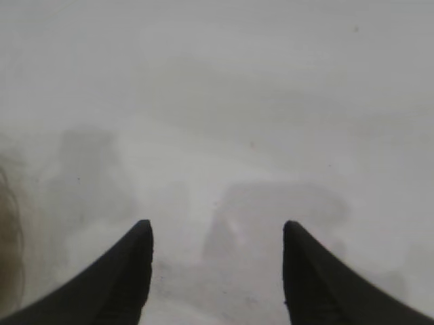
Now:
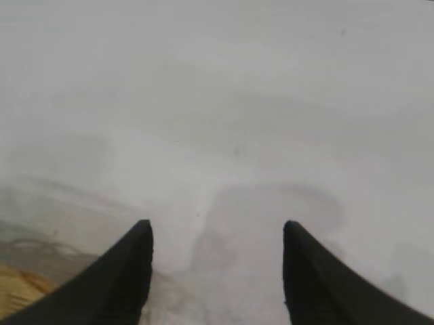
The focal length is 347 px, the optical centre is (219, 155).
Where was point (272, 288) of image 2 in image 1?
hidden
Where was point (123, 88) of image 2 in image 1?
[144, 81]
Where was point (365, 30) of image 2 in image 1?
[379, 26]
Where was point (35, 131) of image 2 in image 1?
[62, 121]
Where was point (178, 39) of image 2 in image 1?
[197, 34]
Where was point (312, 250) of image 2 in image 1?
on the gripper
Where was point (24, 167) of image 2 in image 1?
[52, 156]
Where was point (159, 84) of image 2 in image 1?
[179, 77]
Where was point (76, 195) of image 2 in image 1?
[101, 182]
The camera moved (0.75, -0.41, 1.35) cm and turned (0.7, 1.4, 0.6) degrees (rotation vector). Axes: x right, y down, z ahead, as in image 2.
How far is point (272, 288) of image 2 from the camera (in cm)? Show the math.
In image 1: hidden, so can't triangulate
Depth ~ 24.1 cm
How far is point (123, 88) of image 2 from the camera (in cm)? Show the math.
In image 1: (144, 81)
Lens distortion: small
Without the rotation = (144, 81) rotated by (-0.7, -1.4, -0.6) degrees = (135, 86)
Shift in x = 135 - 123 = 12 px
Pixels from centre = 135 - 219 = -84 px
Depth = (focal length * move right - pixels from centre * move ahead) / shift = (347 * 0.75 - (-84) * 1.35) / 12 = (260.25 - (-113.4)) / 12 = 373.65 / 12 = 31.1 cm
